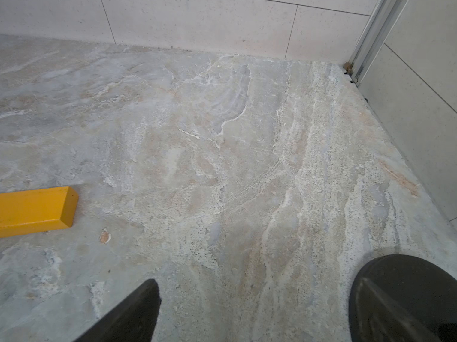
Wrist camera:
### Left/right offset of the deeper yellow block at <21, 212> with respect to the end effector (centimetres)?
From here, 17.7 centimetres left.

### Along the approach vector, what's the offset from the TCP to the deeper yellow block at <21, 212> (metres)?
0.060 metres forward.

